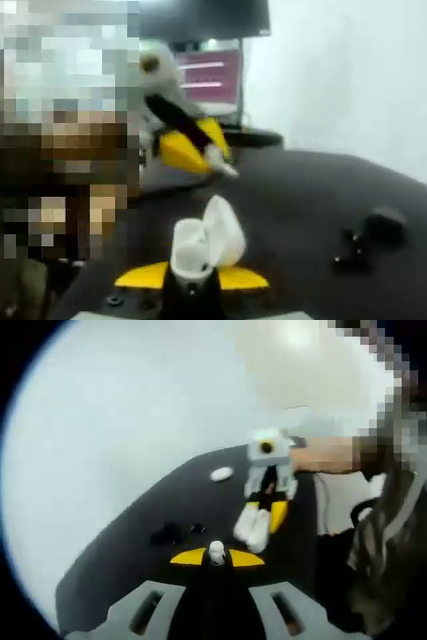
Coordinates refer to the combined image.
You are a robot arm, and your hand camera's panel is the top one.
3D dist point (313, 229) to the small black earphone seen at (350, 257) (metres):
0.056
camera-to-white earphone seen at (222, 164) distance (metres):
0.183
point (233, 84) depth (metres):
0.697
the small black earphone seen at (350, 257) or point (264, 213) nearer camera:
small black earphone seen at (350, 257)
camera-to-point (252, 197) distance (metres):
0.280
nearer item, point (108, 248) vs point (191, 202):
point (108, 248)
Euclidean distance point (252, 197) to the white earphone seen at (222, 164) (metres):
0.116
